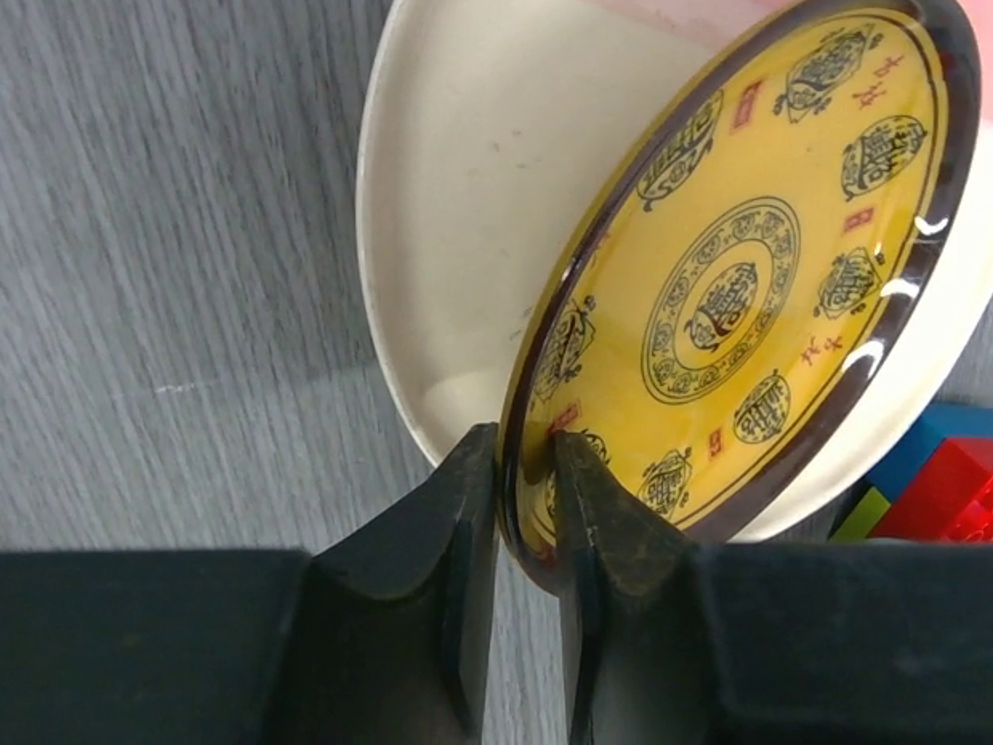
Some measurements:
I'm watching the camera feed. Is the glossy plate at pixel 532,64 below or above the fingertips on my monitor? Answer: Above.
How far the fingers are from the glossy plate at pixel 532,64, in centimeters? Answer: Around 8.1 centimeters.
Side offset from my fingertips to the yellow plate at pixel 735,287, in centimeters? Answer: 5.2 centimeters to the right.
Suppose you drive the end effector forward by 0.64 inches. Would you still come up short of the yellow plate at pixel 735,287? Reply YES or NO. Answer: YES.
